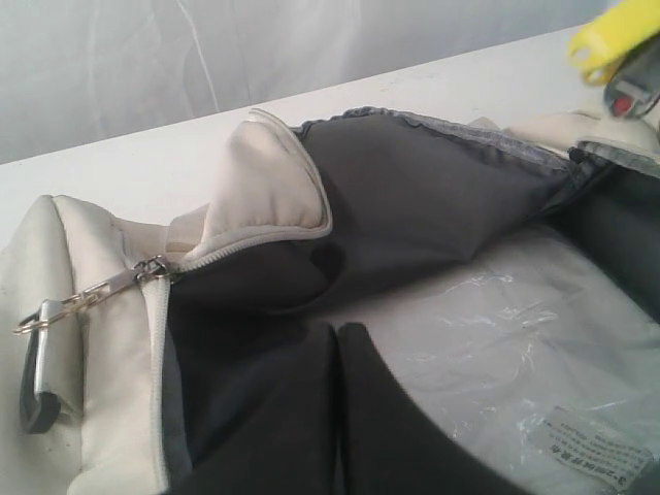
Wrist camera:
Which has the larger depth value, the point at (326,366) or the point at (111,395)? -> the point at (111,395)
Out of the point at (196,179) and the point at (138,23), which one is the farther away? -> the point at (138,23)
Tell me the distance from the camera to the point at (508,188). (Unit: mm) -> 337 mm
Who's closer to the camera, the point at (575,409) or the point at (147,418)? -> the point at (147,418)
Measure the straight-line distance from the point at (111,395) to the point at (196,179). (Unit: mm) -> 411 mm
